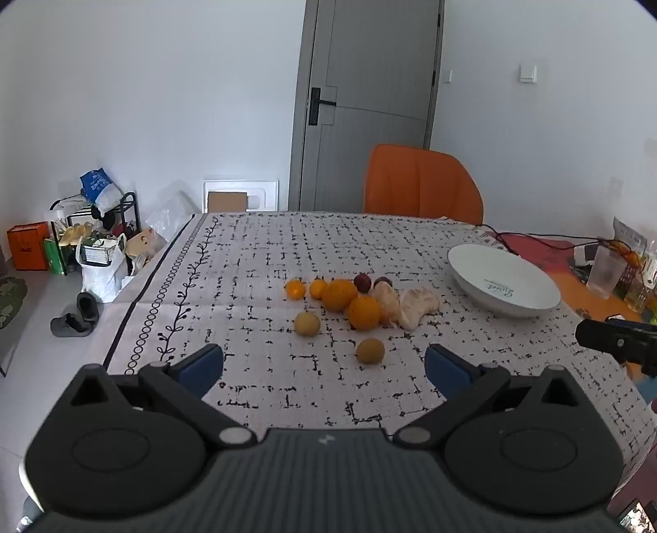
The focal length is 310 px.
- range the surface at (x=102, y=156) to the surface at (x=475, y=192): 209.2 cm.
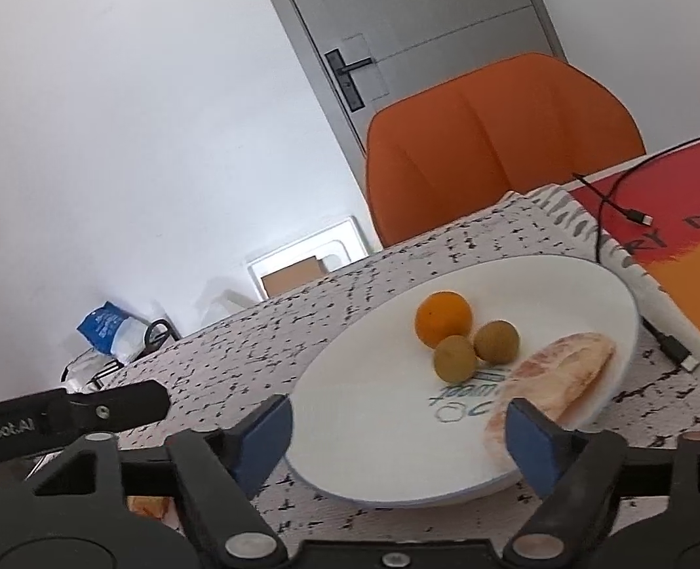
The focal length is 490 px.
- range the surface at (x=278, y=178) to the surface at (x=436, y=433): 165.4 cm.
